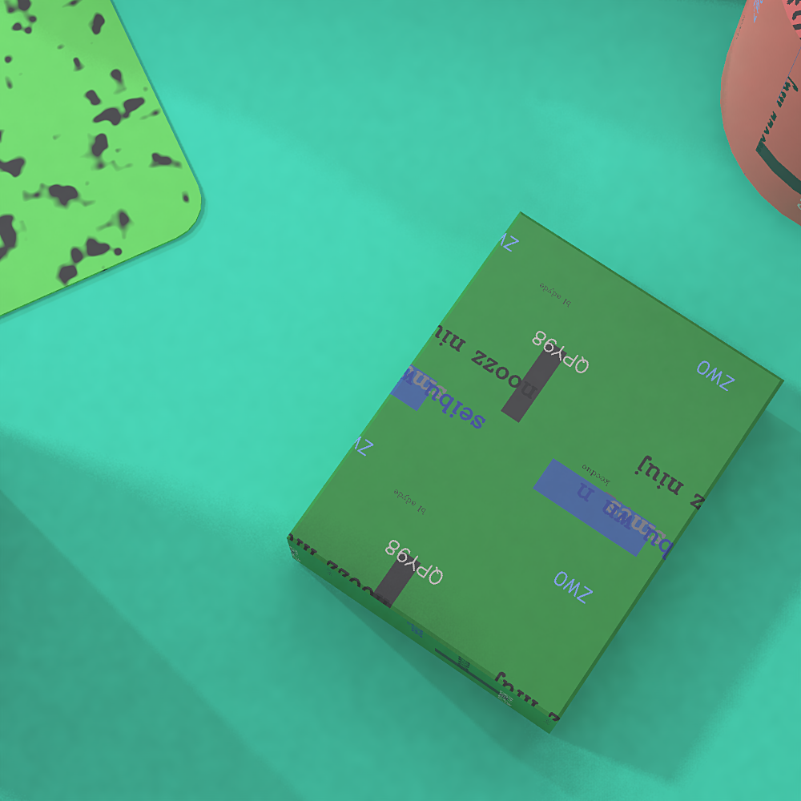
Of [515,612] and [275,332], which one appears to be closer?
[515,612]

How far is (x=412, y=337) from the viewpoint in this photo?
47.1cm

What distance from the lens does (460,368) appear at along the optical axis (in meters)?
0.442

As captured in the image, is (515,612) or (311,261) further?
(311,261)

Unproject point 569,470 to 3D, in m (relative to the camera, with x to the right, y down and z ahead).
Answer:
(0.037, 0.015, 0.436)

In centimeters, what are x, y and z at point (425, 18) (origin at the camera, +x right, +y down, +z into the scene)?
(0.6, -9.5, 49.3)

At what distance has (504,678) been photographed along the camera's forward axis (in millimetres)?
424

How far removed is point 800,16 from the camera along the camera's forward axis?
40.5cm

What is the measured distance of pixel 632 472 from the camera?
0.436m

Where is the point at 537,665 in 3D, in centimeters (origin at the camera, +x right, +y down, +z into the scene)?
(2.9, 5.7, 42.5)

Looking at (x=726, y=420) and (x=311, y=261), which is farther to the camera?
(x=311, y=261)

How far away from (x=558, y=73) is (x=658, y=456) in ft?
0.356

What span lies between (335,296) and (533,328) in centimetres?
5.5

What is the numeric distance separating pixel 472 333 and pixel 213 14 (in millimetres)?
114

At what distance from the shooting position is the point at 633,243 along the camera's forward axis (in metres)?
0.477

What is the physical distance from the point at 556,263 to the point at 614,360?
1.02 inches

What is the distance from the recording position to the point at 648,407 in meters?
0.440

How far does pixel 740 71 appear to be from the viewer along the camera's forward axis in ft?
1.485

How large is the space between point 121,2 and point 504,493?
0.535 ft

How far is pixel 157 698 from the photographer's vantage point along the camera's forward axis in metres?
0.449

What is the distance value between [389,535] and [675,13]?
6.18 inches
